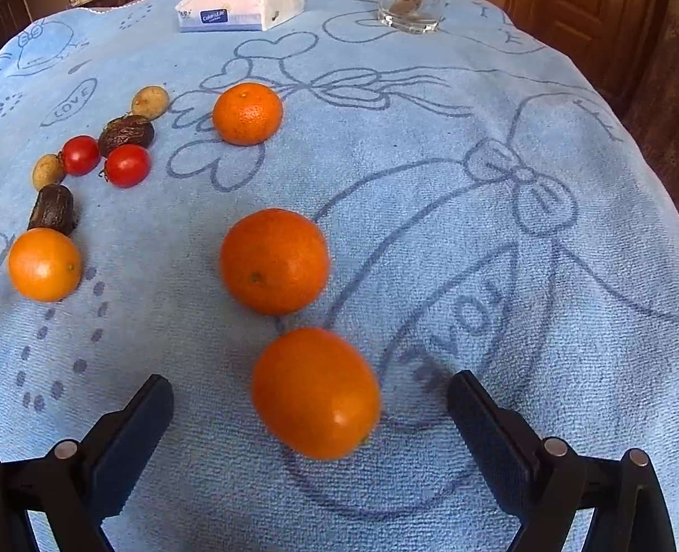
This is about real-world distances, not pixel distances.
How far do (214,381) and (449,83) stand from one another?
0.831ft

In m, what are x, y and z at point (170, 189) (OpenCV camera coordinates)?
(-0.091, -0.048, 0.167)

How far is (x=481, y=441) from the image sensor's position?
0.274ft

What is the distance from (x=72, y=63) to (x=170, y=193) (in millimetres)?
399

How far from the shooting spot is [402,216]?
0.16 metres

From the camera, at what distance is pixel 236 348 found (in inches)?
4.83

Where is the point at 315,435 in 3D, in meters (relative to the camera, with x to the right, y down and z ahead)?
(-0.006, 0.043, 0.086)

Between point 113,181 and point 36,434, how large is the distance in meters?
0.14

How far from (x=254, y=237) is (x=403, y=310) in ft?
0.21

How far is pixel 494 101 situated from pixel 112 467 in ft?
0.93

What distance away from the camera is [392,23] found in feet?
0.95

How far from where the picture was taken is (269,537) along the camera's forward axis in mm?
84

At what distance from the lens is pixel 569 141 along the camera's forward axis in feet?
0.57

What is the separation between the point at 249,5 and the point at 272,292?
31.8 centimetres

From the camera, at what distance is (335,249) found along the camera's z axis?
147 millimetres

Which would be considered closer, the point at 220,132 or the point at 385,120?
the point at 220,132

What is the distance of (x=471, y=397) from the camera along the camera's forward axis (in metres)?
0.09

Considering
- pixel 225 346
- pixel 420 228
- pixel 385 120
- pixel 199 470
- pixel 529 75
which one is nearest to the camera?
pixel 199 470

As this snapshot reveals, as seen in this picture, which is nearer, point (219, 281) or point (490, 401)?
point (490, 401)

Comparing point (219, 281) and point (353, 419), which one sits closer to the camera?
point (353, 419)

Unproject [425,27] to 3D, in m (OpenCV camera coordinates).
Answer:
(0.099, -0.266, 0.289)

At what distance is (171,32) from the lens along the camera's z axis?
0.30 metres

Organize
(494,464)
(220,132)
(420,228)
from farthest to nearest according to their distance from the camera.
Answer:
(220,132) → (420,228) → (494,464)
